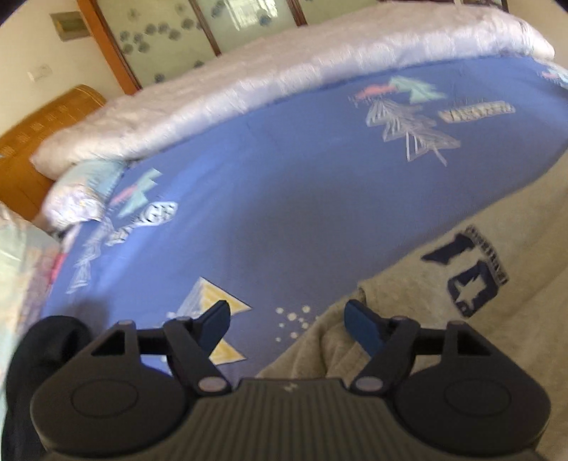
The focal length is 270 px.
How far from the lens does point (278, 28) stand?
129.8 cm

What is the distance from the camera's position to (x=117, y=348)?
0.248 ft

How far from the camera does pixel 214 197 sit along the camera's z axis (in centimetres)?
34.1

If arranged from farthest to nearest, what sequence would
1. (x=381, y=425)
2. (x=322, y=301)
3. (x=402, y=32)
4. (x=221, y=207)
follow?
(x=402, y=32)
(x=221, y=207)
(x=322, y=301)
(x=381, y=425)

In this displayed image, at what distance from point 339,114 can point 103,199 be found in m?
0.53

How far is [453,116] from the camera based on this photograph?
301mm

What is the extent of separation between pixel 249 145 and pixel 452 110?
0.33 m

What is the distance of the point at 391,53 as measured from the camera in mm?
456

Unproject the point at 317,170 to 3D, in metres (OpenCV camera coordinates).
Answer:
(0.032, -0.088, 0.306)

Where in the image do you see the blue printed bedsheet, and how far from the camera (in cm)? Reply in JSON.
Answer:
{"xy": [284, 199], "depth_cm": 29.0}

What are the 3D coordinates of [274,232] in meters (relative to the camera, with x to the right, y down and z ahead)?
(-0.016, -0.012, 0.261)

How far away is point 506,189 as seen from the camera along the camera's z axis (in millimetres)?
198

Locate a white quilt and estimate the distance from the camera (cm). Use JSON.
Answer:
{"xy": [284, 82], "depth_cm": 50.4}

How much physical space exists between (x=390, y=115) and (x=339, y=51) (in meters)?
0.28

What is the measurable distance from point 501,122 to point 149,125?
768mm

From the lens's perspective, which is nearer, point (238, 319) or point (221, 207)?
point (238, 319)

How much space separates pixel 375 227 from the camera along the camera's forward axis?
0.23 m

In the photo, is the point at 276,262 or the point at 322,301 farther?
the point at 276,262

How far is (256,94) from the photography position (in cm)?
51.9

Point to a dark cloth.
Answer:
(46, 340)
